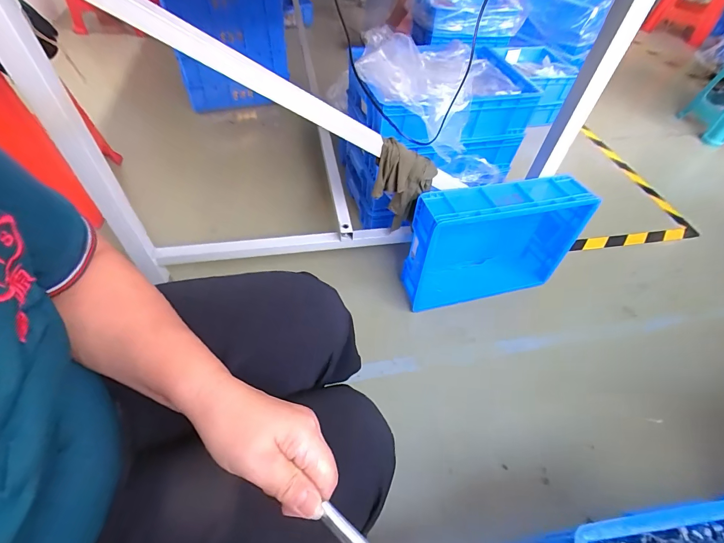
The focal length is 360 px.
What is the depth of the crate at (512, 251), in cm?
88.8
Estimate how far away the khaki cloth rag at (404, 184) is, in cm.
79.8
